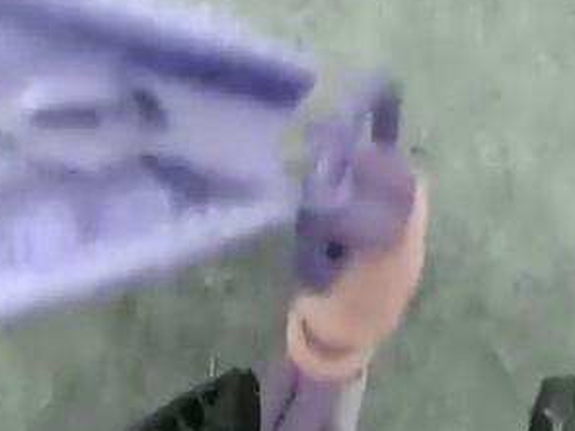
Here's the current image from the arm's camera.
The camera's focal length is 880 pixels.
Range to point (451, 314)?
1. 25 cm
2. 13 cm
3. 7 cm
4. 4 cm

1. 25 cm

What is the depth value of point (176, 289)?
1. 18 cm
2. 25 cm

2. 25 cm

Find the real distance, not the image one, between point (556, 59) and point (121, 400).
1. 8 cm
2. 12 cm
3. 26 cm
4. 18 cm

4. 18 cm

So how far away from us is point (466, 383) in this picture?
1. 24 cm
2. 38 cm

1. 24 cm

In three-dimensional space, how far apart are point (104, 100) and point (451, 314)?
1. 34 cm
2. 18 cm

2. 18 cm

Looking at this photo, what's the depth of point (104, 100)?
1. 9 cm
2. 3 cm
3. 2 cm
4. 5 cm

1. 9 cm

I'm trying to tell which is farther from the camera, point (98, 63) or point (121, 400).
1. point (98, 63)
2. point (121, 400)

2. point (121, 400)

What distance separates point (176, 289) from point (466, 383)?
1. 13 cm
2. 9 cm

2. 9 cm

